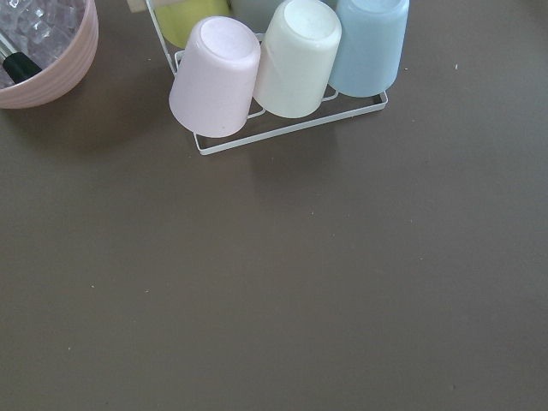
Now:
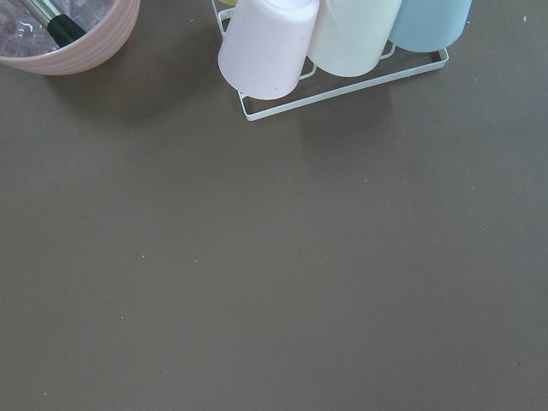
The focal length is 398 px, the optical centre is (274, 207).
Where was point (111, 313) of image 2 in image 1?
[59, 346]
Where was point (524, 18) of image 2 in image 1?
[456, 66]
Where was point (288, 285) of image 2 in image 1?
[238, 315]
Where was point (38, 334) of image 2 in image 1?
out of view
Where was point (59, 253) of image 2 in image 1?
[7, 285]
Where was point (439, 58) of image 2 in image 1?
[380, 101]
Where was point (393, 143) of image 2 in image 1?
[338, 178]
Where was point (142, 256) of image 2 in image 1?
[93, 287]
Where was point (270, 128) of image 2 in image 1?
[222, 163]
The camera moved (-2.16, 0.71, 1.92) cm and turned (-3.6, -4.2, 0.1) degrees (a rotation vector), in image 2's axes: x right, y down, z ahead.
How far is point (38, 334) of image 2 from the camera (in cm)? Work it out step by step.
Same point in image 1: out of view, so can't triangulate
Depth ≈ 41.8 cm
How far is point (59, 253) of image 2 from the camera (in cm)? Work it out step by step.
Same point in image 1: (7, 285)
Lens distortion: small
Corrected for the turn = (7, 285) rotated by (3.6, 4.2, -0.1) degrees = (50, 257)
Shift in x = 50 - 59 = -9 px, too small to triangulate
Depth ≈ 43.1 cm
